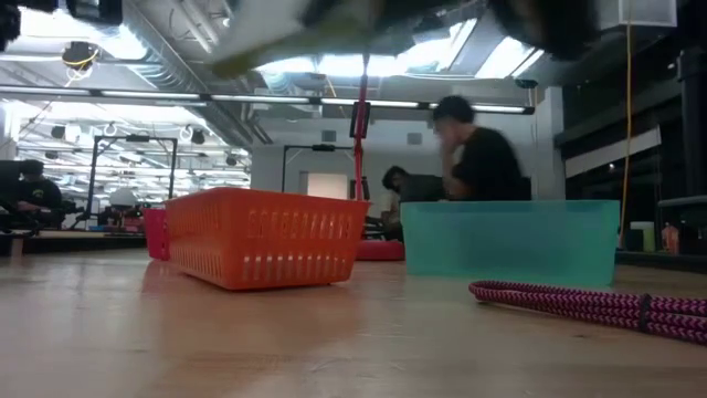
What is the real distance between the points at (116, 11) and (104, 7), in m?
0.013
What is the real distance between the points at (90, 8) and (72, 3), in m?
0.013
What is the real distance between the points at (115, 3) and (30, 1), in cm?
7.3
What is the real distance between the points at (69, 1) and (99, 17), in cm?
2.3
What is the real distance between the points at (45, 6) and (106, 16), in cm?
4.8
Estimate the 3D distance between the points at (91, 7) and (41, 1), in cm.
6.0
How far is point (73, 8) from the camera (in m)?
0.293
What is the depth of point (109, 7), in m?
0.313
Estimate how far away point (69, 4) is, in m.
0.290
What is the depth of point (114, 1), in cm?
30.9
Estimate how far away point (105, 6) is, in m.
0.312
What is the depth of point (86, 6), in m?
0.300
